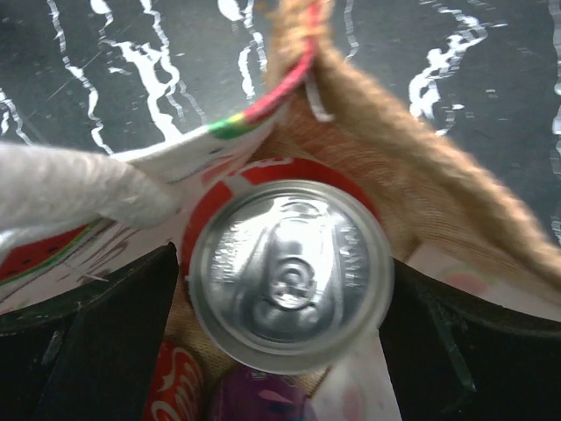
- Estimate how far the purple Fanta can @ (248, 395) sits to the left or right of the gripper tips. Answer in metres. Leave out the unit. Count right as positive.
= -0.012
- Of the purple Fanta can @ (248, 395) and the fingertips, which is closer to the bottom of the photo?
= the purple Fanta can @ (248, 395)
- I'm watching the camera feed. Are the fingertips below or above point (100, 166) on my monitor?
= below
